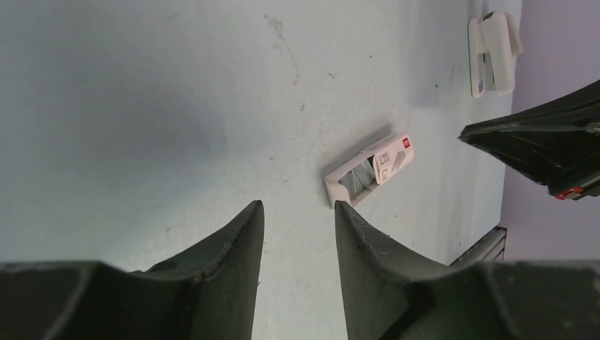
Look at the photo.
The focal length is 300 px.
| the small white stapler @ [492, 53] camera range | 38.8 cm |
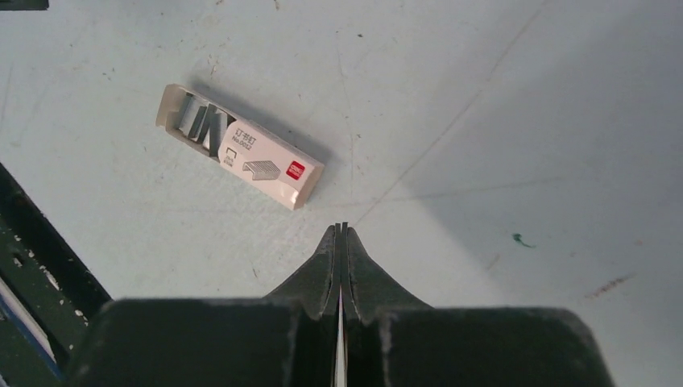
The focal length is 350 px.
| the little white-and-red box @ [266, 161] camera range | 19.1 cm |
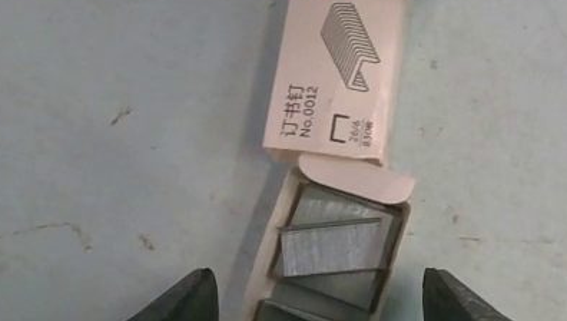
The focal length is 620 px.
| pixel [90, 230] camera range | 17.4 cm |
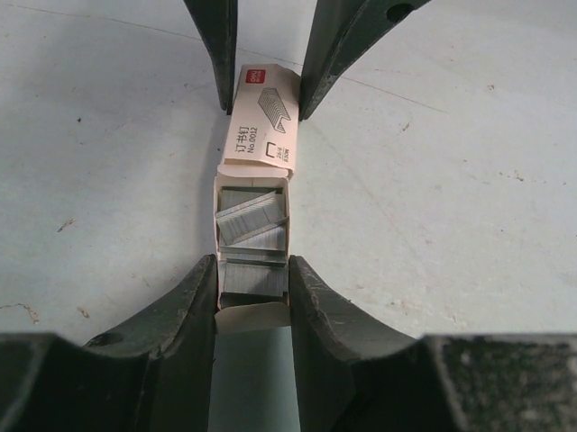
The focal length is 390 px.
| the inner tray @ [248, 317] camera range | 13.4 cm |
